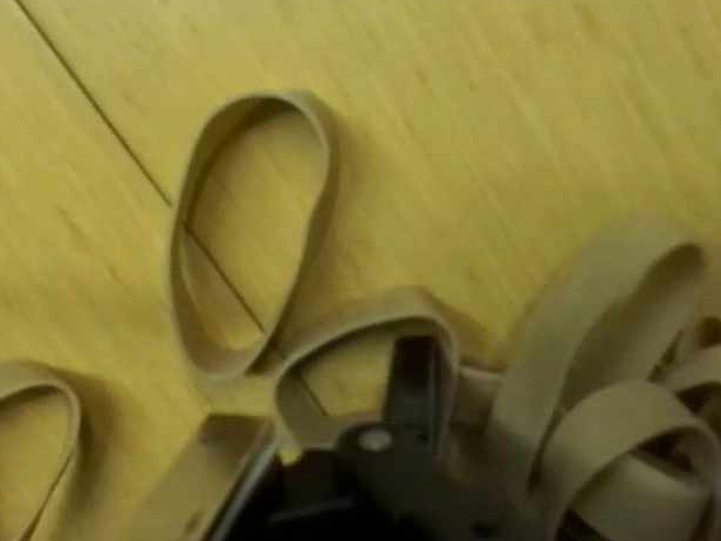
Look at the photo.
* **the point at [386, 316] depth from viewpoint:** 6 inches
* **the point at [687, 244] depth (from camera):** 6 inches
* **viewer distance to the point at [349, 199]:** 6 inches
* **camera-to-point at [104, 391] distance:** 7 inches
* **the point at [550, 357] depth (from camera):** 6 inches
